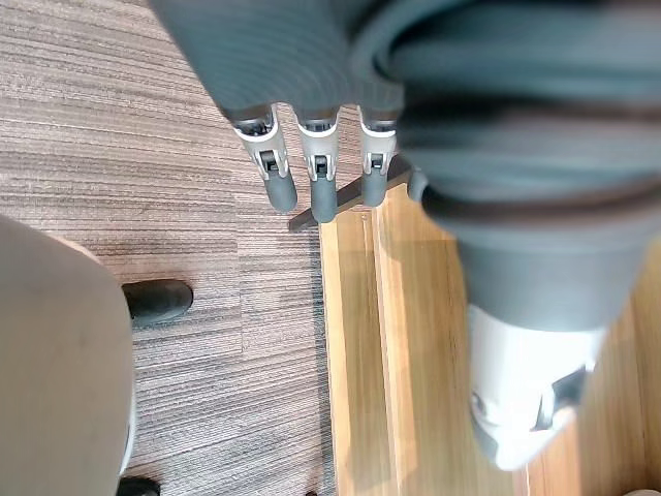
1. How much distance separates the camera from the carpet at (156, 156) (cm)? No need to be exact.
Roughly 50 cm
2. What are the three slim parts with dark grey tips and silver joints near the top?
Robot fingers
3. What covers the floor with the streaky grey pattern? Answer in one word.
Carpet
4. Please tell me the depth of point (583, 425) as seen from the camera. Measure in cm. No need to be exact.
Roughly 25 cm
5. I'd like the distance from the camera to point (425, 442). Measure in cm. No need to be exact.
Roughly 35 cm
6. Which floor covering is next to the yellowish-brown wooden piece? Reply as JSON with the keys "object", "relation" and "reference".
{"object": "grey streaked carpet", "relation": "next to", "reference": "yellowish-brown wooden piece"}
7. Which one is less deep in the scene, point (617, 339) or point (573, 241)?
Point (573, 241)
